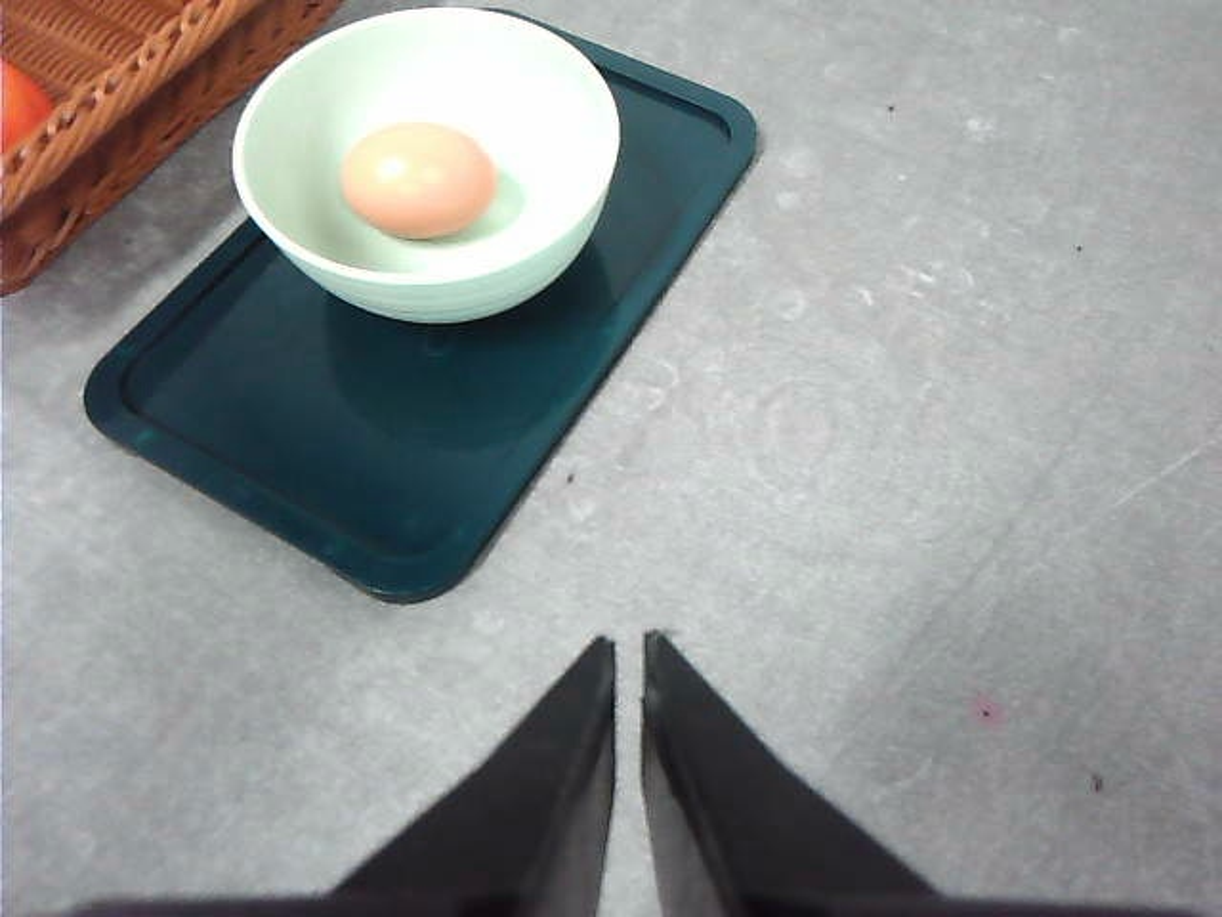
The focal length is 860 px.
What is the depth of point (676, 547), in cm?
30.2
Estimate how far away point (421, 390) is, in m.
0.326
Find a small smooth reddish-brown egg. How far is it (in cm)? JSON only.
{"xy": [417, 180], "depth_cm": 31.7}
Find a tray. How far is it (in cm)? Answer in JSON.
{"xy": [379, 440], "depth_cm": 31.5}
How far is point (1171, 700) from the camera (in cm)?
28.1
